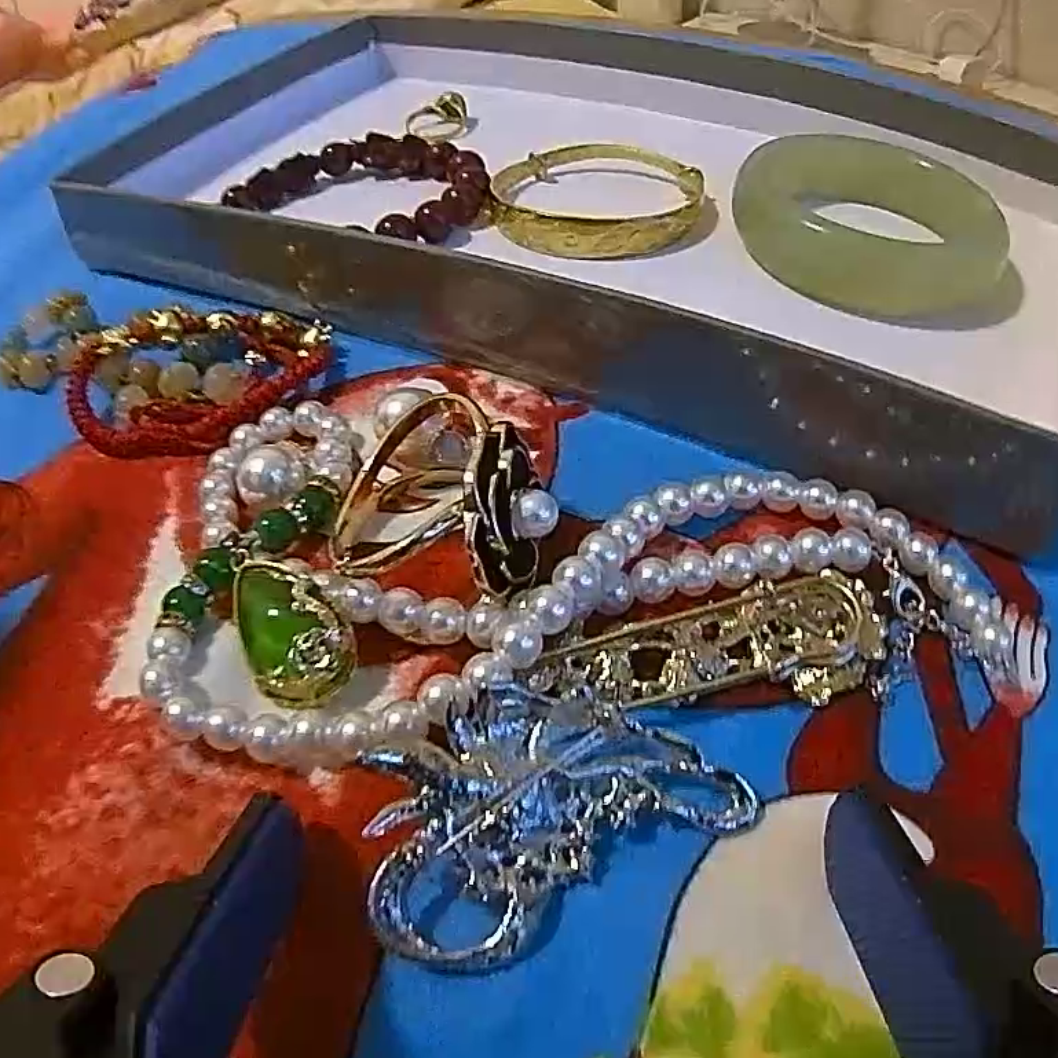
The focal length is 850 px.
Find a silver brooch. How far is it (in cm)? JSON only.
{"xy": [524, 789], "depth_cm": 12.0}
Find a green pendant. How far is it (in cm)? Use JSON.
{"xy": [295, 640], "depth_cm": 13.0}
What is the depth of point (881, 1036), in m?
0.101
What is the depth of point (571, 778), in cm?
12.1
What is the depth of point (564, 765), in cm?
12.2
